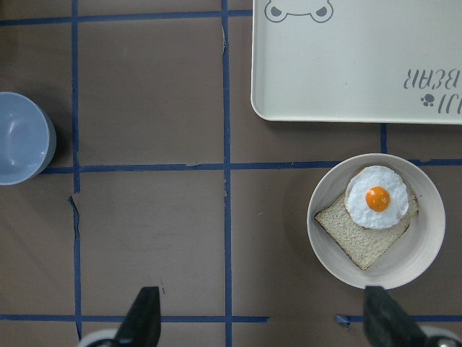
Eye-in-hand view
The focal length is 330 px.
Input: Compute the lateral displacement of the plate at (413, 253) from the center of the fingertips. Give it in centimetres.
Output: right by 25.5cm
Input: What's the approach distance from the fingertips to the plate at (413, 253), in centimetres?
Output: 33.4cm
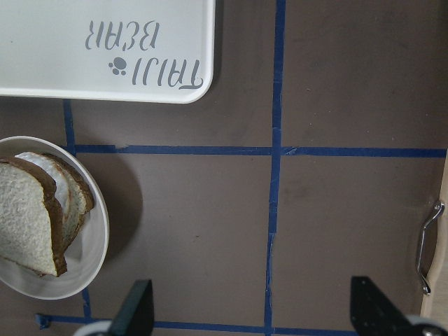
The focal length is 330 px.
Input: Compute the lateral displacement of the plate at (86, 253) from the center of the fingertips. Give it in centimetres.
Output: left by 19.2cm
Input: What's the approach distance from the fingertips to the plate at (86, 253), in centimetres?
Output: 25.1cm
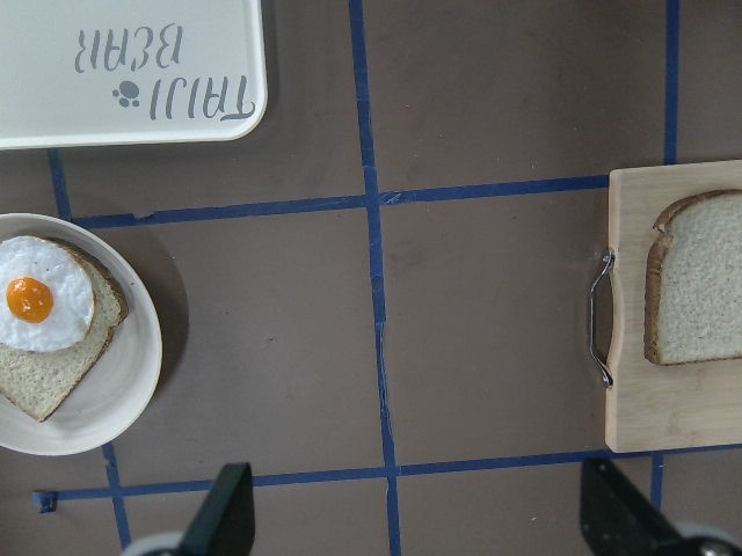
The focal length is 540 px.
Input: Compute the lateral displacement of the plate at (114, 393) from the center of the fingertips. Give it in centimetres.
Output: left by 23.1cm
Input: What's the approach distance from the fingertips to the plate at (114, 393), in centimetres?
Output: 28.6cm
